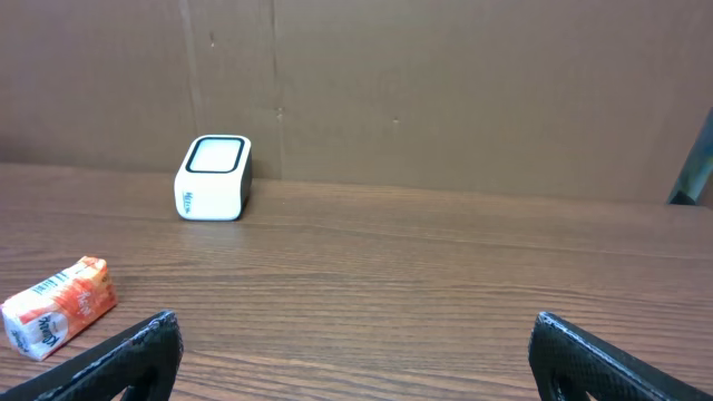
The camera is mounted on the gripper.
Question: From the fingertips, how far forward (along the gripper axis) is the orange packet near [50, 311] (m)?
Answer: Approximately 0.152 m.

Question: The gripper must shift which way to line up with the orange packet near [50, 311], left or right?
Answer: Left.

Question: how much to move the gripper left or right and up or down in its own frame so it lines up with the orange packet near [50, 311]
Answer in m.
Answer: Left by 0.245 m, down by 0.131 m.

